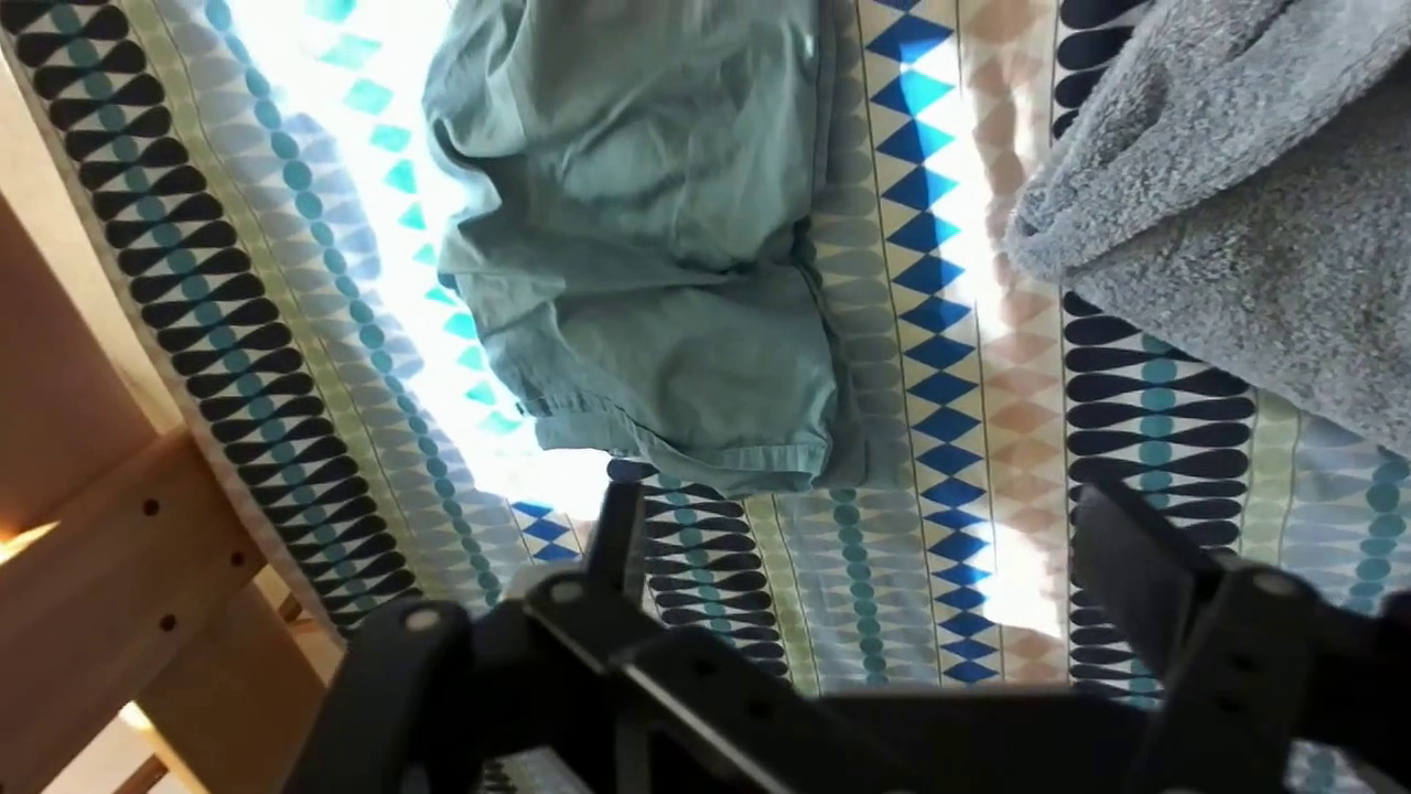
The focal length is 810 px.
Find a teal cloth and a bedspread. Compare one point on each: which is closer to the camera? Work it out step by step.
Teal cloth: at (629, 111), depth ~ 40.0 cm
Bedspread: at (227, 114), depth ~ 49.8 cm
Compare the depths: 40.0 < 49.8
Closer to the camera: teal cloth
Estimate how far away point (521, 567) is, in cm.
66.7
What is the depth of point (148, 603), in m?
0.587
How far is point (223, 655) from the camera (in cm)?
68.7
